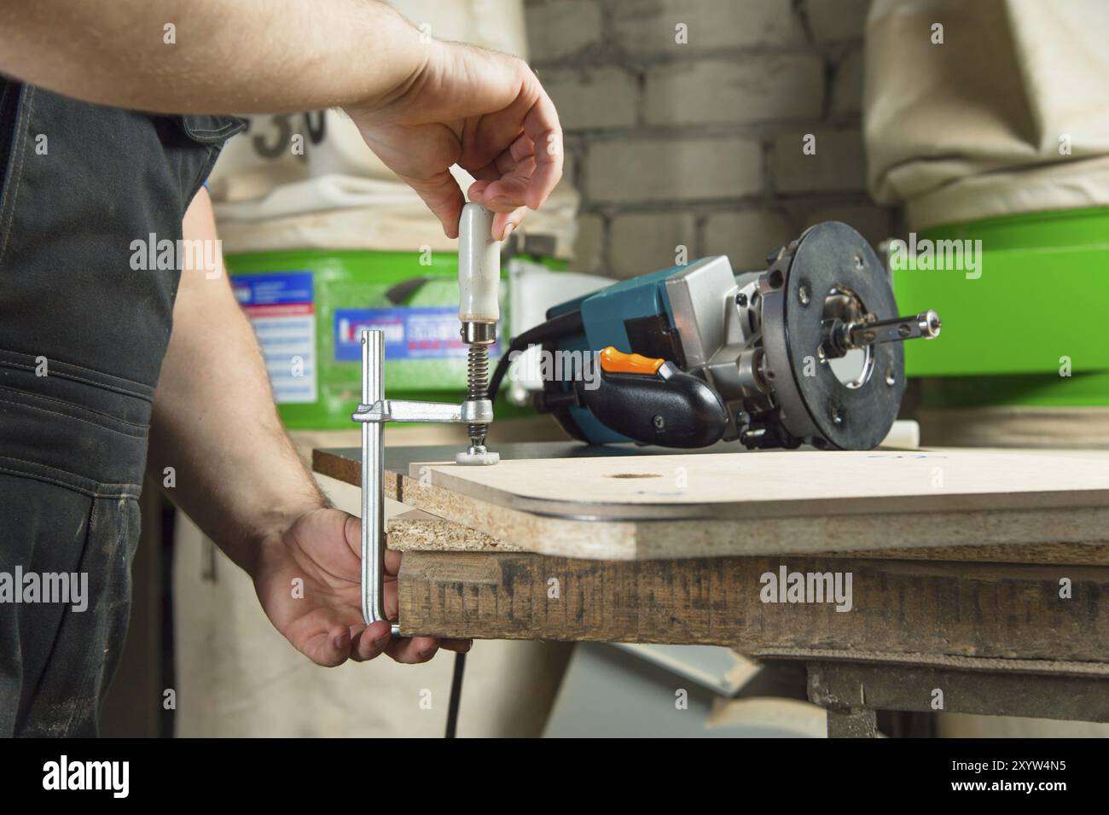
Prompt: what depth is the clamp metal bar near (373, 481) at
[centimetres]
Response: 106.3 centimeters

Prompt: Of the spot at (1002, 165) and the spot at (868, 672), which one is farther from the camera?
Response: the spot at (1002, 165)

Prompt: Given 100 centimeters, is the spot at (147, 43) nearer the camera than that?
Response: yes

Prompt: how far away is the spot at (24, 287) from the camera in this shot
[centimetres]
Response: 109.9 centimeters

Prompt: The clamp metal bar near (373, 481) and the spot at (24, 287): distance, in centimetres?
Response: 28.9 centimeters

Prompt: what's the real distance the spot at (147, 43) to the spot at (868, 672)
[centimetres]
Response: 59.4 centimeters

